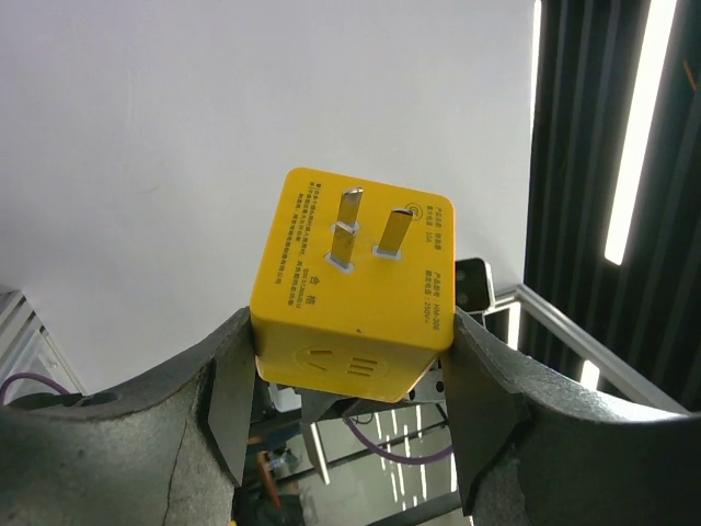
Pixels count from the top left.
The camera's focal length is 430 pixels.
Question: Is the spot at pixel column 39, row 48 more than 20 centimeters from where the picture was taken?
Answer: yes

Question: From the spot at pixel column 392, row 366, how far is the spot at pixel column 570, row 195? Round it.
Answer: roughly 269 centimeters

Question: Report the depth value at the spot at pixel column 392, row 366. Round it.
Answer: roughly 13 centimeters

